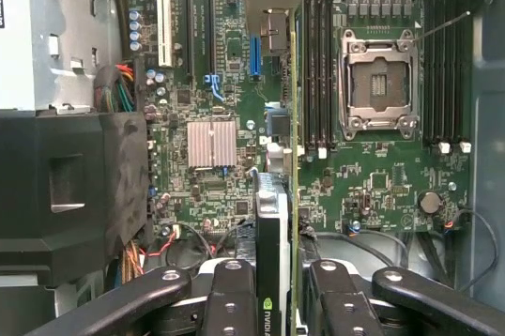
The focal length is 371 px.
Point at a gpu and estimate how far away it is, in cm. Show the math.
Position in the image: (275, 234)
Edge pixels: (255, 255), (289, 254)
Span in the image = √((289 - 255)² + (255 - 254)²) = 34 px
Physical span ≈ 1.1 cm
Depth = focal length × physical span / span in the image = 371 × 1.1 / 34 = 12.0 cm
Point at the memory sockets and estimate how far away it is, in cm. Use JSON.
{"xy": [318, 64], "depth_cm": 34.2}
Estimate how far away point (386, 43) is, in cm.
34.3
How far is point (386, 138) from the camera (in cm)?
35.2
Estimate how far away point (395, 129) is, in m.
0.35
